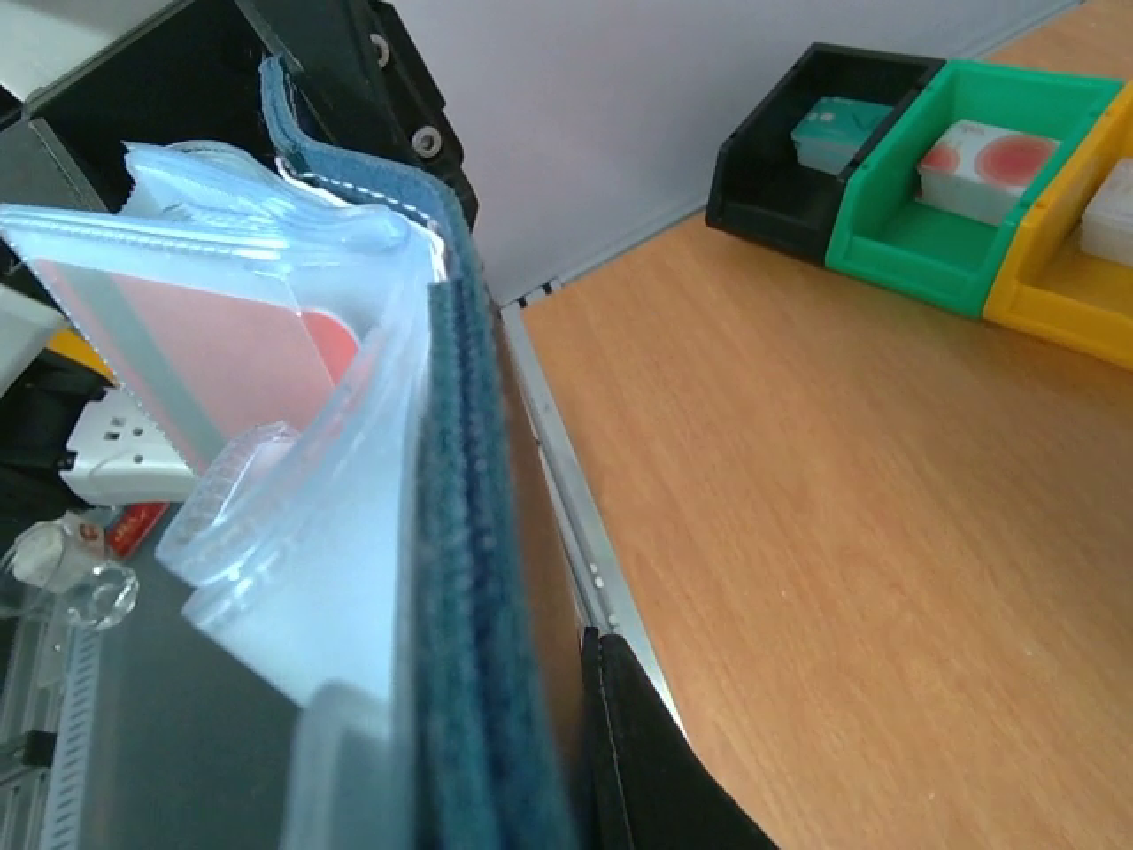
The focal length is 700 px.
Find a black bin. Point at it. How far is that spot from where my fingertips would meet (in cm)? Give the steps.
Where the fingertips would meet: at (566, 666), depth ≈ 9.5 cm
Black bin: at (765, 213), depth ≈ 57.7 cm
Forward = object depth - fingertip depth = 57.7 - 9.5 = 48.2 cm
Right of the fingertips ≈ 16.9 cm
Down from the fingertips ≈ -20.6 cm
Total distance = √(forward² + right² + down²) = √(48.2² + 16.9² + (-20.6)²) = 55.1 cm
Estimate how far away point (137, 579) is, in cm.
70.1
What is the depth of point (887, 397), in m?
0.502
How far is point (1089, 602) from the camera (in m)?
0.392
